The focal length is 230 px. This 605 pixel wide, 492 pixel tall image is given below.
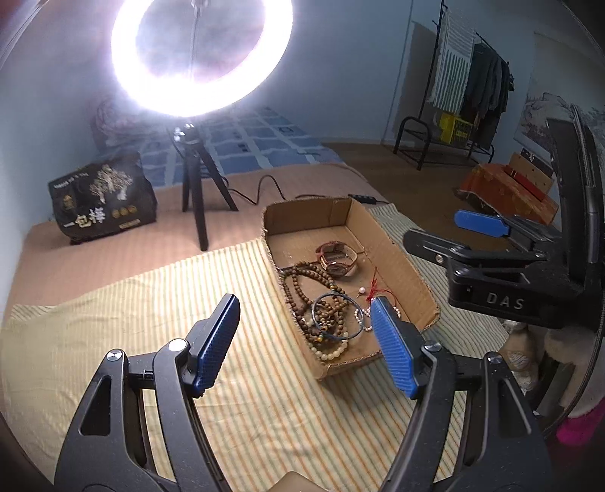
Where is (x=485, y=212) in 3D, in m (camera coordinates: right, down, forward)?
(1.281, -0.185, 1.267)

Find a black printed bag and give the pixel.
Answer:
[102, 201]

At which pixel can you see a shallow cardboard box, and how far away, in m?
(393, 242), 0.329 m

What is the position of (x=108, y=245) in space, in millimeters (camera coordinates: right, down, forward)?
(-381, 13, 339)

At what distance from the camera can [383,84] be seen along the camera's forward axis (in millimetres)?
1637

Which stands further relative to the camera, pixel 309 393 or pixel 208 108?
pixel 208 108

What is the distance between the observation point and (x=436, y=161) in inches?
75.65

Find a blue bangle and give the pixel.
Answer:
(317, 318)

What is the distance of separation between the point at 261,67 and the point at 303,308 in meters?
0.321

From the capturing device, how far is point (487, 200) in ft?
4.004

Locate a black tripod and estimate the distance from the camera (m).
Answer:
(197, 182), 0.337 m

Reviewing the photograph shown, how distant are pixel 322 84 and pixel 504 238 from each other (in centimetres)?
171.7

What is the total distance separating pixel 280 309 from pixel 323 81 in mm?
1765

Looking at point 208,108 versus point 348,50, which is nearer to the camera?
point 208,108

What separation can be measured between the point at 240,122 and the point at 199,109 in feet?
2.867

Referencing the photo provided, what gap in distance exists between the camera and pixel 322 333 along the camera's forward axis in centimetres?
25.8

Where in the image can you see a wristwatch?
(338, 259)

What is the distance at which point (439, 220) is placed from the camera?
45.71 inches

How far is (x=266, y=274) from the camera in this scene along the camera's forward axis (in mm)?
342

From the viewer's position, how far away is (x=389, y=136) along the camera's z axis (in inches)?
80.14

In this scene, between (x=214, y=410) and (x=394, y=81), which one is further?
(x=394, y=81)

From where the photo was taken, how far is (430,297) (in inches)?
10.22
